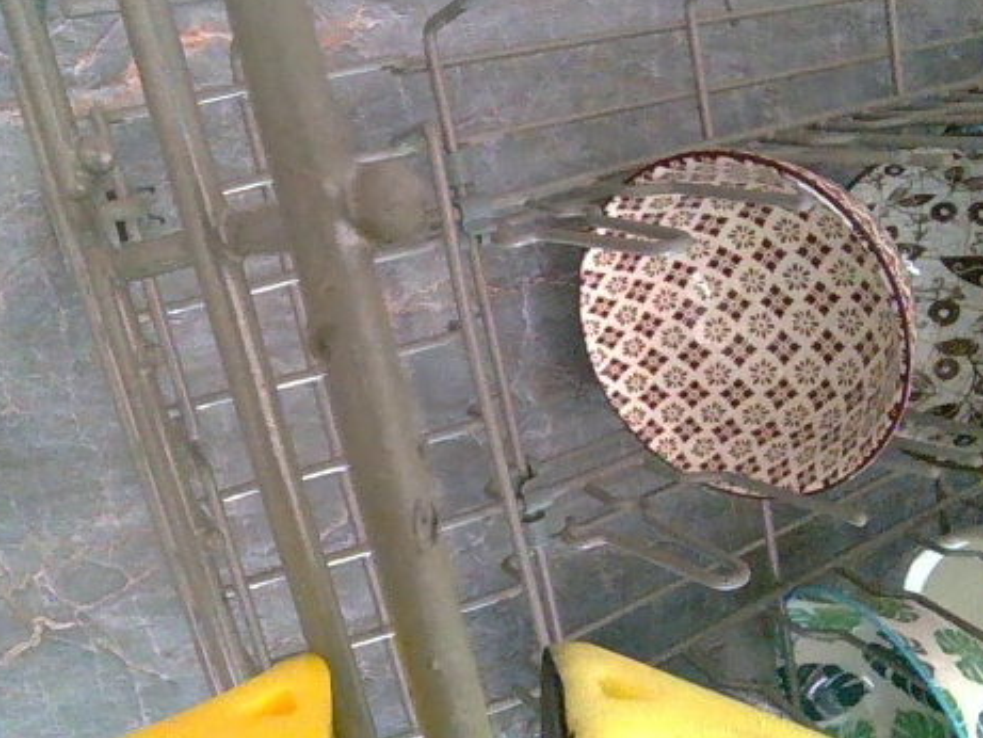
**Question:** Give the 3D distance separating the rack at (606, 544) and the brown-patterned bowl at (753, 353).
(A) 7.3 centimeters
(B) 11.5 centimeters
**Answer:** (B) 11.5 centimeters

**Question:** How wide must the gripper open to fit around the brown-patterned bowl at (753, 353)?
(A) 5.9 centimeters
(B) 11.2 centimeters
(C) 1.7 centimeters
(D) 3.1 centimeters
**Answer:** (B) 11.2 centimeters

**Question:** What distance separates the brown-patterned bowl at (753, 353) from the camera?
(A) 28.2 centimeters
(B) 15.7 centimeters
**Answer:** (A) 28.2 centimeters

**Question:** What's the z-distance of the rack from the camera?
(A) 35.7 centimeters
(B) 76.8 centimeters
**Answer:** (A) 35.7 centimeters

